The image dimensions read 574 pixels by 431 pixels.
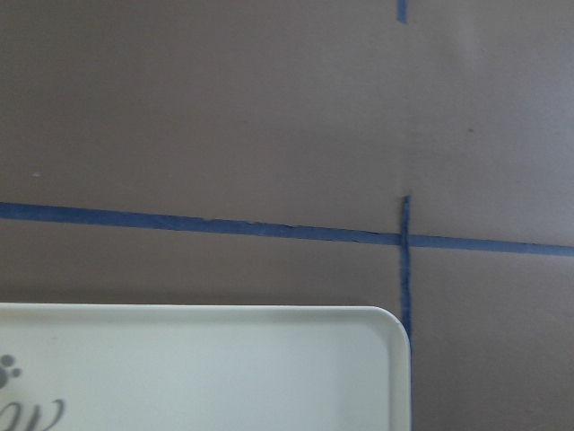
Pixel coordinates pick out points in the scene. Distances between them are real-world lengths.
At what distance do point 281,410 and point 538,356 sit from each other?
252 mm

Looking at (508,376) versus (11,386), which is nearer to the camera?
(11,386)

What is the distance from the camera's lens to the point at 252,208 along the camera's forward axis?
30.6 cm

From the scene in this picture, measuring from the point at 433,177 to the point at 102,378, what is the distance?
0.987ft

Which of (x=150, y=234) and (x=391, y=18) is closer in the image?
(x=150, y=234)

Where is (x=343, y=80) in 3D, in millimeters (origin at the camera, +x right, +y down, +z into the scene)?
(47, -117, 355)

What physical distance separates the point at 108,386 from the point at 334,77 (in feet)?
0.93

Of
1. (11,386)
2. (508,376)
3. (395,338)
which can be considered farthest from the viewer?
(508,376)

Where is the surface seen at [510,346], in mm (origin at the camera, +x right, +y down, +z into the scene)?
(199, 114, 371)

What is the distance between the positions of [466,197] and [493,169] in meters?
0.05

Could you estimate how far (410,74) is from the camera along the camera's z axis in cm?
38.2

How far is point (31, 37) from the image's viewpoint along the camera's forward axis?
0.27m

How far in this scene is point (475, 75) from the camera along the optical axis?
41.2 cm

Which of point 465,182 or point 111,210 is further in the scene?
point 465,182

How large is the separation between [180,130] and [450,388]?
0.963ft

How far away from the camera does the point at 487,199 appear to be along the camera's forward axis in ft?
1.28

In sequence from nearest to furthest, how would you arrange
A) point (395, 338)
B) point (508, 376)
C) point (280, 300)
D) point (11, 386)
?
point (11, 386), point (280, 300), point (395, 338), point (508, 376)

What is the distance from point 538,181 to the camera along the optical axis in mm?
418

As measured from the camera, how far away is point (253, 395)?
28.2 cm

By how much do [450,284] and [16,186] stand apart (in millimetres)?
332

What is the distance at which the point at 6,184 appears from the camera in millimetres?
253

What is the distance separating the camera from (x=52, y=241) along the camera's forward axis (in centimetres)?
25.7

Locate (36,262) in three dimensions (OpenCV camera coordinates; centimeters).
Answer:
(-15.2, 2.7, 25.2)
